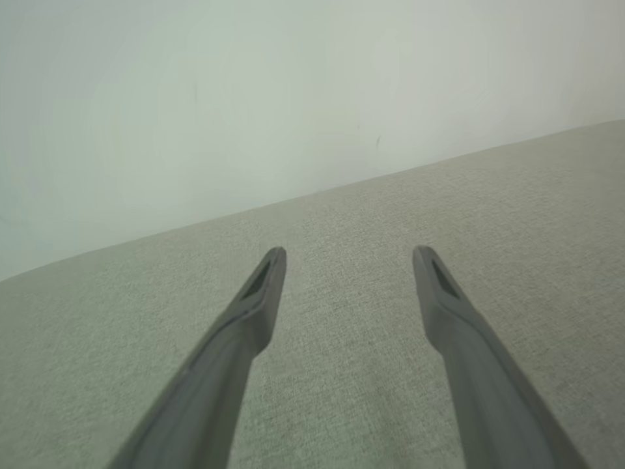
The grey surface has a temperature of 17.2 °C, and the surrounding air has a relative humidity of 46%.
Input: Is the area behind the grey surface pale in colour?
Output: Yes, it is pale.
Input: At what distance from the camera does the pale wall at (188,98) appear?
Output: 48.8 centimetres
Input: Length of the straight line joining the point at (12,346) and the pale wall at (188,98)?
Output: 37.4 centimetres
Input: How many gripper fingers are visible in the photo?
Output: Two.
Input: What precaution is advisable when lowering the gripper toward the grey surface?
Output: Lower it slowly and gently.
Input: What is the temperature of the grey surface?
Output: The temperature of the grey surface is 17.2 °C.
